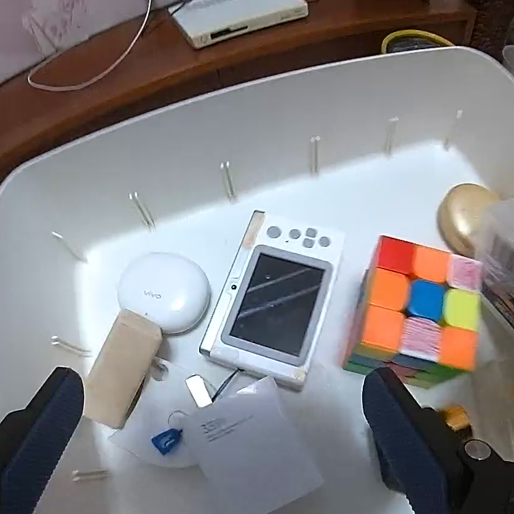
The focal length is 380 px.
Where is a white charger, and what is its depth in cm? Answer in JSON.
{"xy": [254, 454], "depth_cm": 16.4}
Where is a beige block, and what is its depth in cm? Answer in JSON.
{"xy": [123, 374], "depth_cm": 17.3}
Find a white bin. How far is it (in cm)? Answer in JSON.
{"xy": [193, 128], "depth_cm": 19.0}
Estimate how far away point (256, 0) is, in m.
0.800
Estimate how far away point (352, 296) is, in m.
0.206
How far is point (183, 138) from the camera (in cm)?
19.4
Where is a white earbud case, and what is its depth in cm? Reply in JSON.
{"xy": [165, 291], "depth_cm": 20.3}
